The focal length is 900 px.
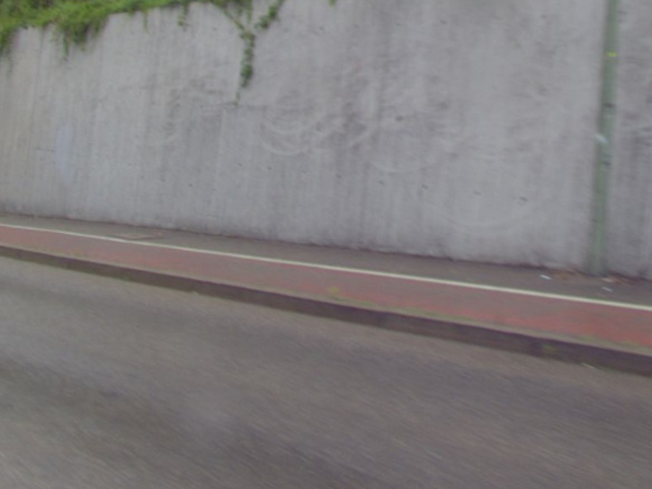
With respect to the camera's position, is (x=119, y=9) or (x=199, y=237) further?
(x=119, y=9)

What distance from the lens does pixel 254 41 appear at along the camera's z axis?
13.4 m

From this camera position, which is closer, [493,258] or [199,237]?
[493,258]

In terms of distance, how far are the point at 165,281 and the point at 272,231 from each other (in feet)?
9.32

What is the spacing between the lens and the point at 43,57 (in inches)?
736

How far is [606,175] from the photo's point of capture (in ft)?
29.0

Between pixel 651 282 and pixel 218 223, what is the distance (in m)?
7.22

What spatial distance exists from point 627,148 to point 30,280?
23.0 feet

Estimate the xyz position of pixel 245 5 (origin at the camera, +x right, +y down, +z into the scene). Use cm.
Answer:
(-124, -353, 1357)

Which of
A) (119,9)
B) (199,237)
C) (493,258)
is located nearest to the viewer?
(493,258)

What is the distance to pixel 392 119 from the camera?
36.7 feet

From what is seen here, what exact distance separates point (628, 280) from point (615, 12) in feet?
8.75

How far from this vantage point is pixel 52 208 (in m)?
17.8

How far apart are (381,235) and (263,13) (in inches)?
163

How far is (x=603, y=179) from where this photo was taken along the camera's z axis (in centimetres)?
845

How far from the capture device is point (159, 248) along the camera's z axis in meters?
13.0

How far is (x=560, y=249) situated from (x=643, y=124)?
61.0 inches

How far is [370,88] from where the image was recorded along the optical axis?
1153 cm

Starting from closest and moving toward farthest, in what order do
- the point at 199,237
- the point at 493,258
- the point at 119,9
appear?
the point at 493,258 → the point at 199,237 → the point at 119,9

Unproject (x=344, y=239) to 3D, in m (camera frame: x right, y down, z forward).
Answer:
(0.26, -0.07, 11.76)

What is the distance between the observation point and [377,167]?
11352mm

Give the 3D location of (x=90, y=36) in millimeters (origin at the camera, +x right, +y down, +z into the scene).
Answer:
(-4421, -3841, 17184)
